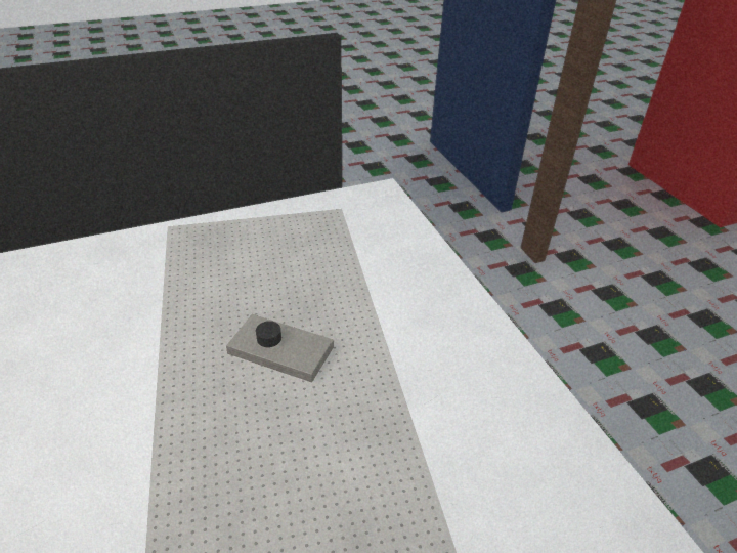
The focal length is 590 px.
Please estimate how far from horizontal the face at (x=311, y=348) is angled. 0 deg.
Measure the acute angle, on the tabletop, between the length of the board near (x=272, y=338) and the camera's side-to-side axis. 22 deg.
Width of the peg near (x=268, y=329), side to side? 2.4 centimeters.
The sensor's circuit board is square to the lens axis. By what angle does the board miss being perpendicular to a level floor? 40 deg.
